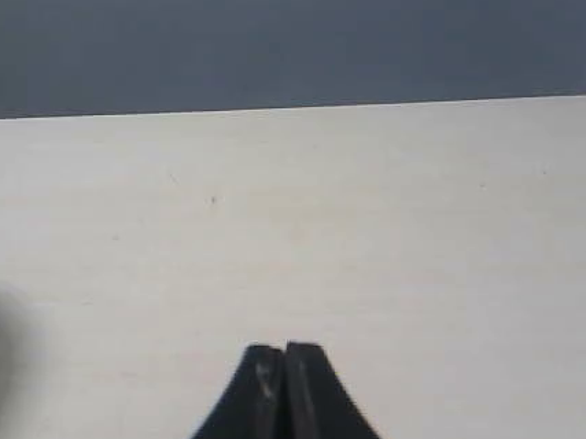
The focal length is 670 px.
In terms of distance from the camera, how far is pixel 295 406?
0.093m

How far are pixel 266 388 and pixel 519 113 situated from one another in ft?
1.831

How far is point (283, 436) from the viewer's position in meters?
0.093

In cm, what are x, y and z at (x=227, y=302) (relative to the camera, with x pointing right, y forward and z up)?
(-3.9, 40.0, -4.9)

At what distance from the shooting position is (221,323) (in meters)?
0.386

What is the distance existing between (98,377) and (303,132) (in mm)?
302

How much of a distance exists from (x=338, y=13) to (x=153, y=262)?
526 mm

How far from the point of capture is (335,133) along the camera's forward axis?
582 mm

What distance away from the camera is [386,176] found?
51.7 cm

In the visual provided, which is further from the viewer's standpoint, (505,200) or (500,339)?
(505,200)

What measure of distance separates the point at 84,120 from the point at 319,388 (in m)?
0.577

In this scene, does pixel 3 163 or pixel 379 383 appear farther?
pixel 3 163

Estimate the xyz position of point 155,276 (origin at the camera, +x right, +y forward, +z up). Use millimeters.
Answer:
(-86, 424, -36)

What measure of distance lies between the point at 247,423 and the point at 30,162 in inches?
20.57

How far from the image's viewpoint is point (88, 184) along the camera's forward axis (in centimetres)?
52.5

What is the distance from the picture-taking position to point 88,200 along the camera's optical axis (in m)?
0.504

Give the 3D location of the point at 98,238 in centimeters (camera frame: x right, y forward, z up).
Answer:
(-13.3, 46.2, -1.3)

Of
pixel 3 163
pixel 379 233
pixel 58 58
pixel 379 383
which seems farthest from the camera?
pixel 58 58

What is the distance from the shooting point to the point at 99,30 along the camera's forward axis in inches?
33.97

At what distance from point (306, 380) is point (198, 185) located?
1.392 feet

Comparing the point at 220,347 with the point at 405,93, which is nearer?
the point at 220,347

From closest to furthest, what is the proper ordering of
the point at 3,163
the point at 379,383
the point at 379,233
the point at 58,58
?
the point at 379,383, the point at 379,233, the point at 3,163, the point at 58,58

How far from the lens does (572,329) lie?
37.0 centimetres
